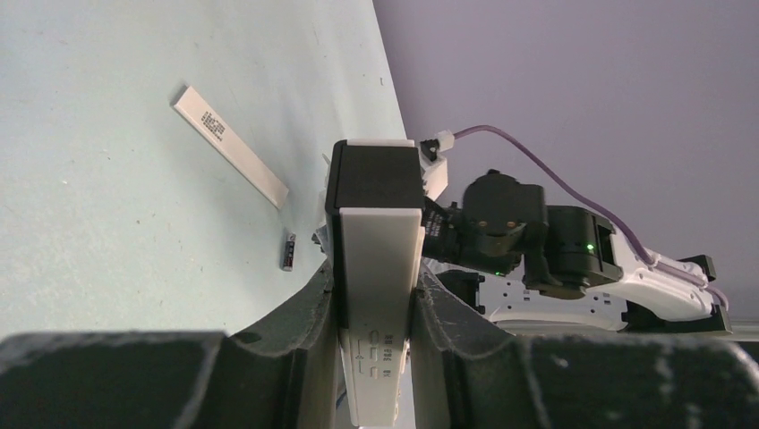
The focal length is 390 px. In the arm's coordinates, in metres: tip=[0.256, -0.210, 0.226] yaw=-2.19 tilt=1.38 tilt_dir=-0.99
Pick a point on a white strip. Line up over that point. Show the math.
White strip: pixel (191, 106)
Going straight down, the gripper lands at: (81, 291)
Error right in the picture ≈ 0.052 m
Error up in the picture ≈ 0.166 m
Picture right, in the arm's axes = (cos(yaw), sin(yaw)) = (cos(-2.19), sin(-2.19)) = (-0.580, -0.814)
Picture up, in the arm's axes = (-sin(yaw), cos(yaw)) = (0.814, -0.580)
Move = error right · picture right + error up · picture up = 0.052 · (-0.580, -0.814) + 0.166 · (0.814, -0.580) = (0.105, -0.139) m
New position = tip + move = (0.256, -0.210) + (0.105, -0.139) = (0.361, -0.349) m
Length of the move = √(0.105² + (-0.139)²) = 0.174 m
Lined up already (within 0.02 m)? 0.174 ≥ 0.02, so no
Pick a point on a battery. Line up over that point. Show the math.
Battery: pixel (291, 237)
Going straight down, the gripper lands at: (81, 291)
Error right in the picture ≈ 0.200 m
Error up in the picture ≈ 0.078 m
Picture right, in the arm's axes = (cos(yaw), sin(yaw)) = (cos(-2.19), sin(-2.19)) = (-0.580, -0.814)
Picture up, in the arm's axes = (-sin(yaw), cos(yaw)) = (0.814, -0.580)
Move = error right · picture right + error up · picture up = 0.200 · (-0.580, -0.814) + 0.078 · (0.814, -0.580) = (-0.053, -0.208) m
New position = tip + move = (0.256, -0.210) + (-0.053, -0.208) = (0.203, -0.418) m
Length of the move = √((-0.053)² + (-0.208)²) = 0.215 m
Lined up already (within 0.02 m)? 0.215 ≥ 0.02, so no
